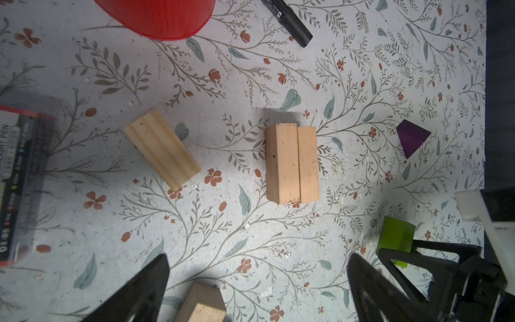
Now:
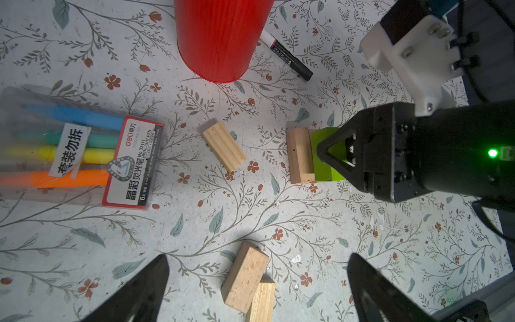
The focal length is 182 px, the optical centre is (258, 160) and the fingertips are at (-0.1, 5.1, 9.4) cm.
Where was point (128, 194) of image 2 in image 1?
out of view
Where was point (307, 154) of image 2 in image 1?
[292, 162]
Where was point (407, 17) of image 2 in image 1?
out of view
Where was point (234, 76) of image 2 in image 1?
[186, 29]
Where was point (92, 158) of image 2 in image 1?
out of view
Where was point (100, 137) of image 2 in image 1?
out of view
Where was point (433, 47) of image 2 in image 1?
out of view
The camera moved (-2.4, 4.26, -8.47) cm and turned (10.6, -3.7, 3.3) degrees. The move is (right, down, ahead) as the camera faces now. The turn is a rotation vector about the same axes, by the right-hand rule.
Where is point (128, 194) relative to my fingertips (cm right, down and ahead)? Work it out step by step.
In image 1: out of view, so can't triangulate
Estimated depth ≈ 19.0 cm
Right of the camera ≈ -13.6 cm
Down from the camera ≈ 3.3 cm
From the fingertips = (right, down, depth) - fingertips = (-13.6, 3.3, 19.0) - (-0.1, 5.1, 9.4) = (-13.5, -1.8, 9.6) cm
Is that point where the fingertips would close? no
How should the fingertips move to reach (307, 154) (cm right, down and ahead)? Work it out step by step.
In image 1: (292, 162)
Lens distortion: small
With the camera's turn undone = (292, 162) rotated by (-10.6, 3.7, -3.3) degrees = (306, 194)
Shift in y = 194 - 154 = 40 px
Pixels from centre = 194 - 160 = 34 px
Depth = (focal length * move down - pixels from centre * move ahead) / shift = (182 * 4.26 - 34 * (-8.47)) / 40 = (775.32 - (-287.98)) / 40 = 1063.3 / 40 = 26.6 cm
Right of the camera ≈ 7.3 cm
Down from the camera ≈ -0.9 cm
From the fingertips = (right, down, depth) - fingertips = (7.3, -0.9, 26.6) - (-0.1, 5.1, 9.4) = (7.4, -6.0, 17.2) cm
Is that point where the fingertips would close? no
